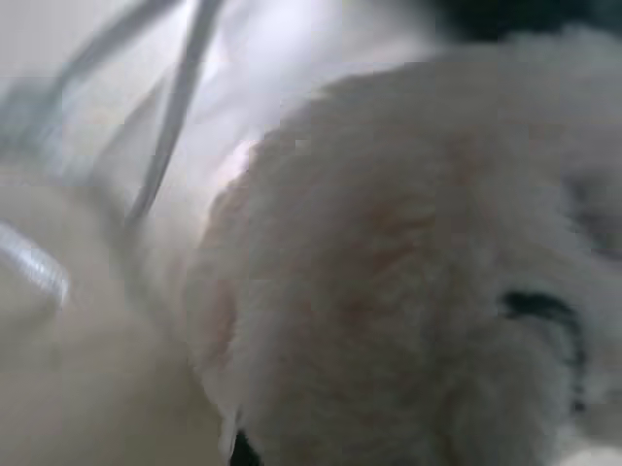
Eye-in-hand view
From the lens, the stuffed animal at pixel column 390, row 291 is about 0.07 meters away.
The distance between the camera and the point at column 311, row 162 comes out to 0.09 meters.
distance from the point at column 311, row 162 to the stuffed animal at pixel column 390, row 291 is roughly 0.03 meters
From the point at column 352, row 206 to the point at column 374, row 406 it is 0.04 meters.
